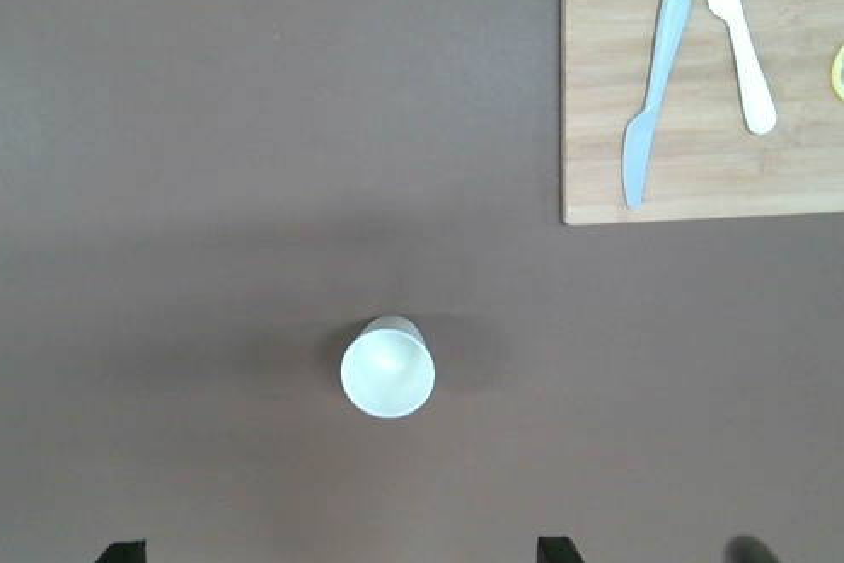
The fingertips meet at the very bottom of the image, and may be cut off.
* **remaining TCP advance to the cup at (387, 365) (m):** 0.397
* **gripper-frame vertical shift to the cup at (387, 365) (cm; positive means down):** 3.5
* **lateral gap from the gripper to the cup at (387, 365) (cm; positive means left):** -1.6
